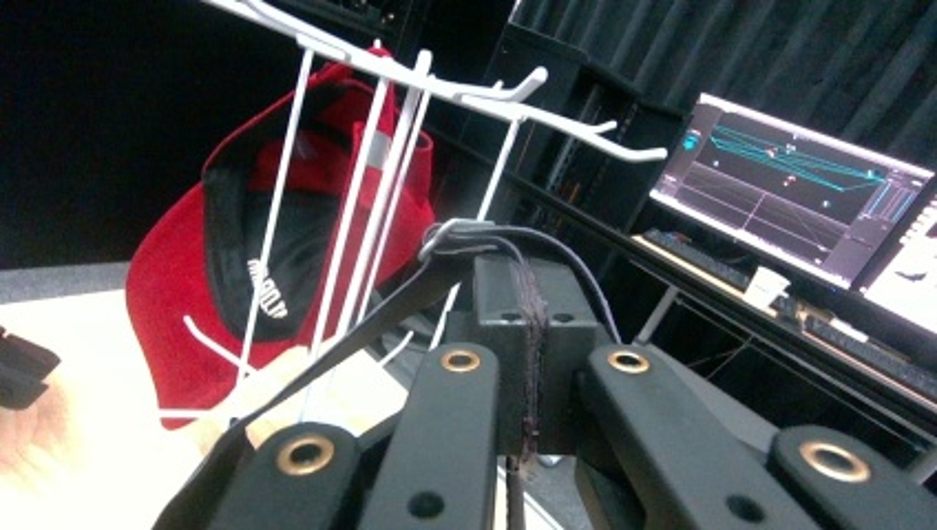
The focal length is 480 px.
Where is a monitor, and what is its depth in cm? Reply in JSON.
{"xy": [805, 195], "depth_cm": 131.1}
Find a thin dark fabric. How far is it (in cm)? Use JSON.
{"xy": [820, 60], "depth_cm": 160.0}
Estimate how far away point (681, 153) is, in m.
1.49
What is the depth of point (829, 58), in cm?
158.5
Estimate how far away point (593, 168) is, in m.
2.08
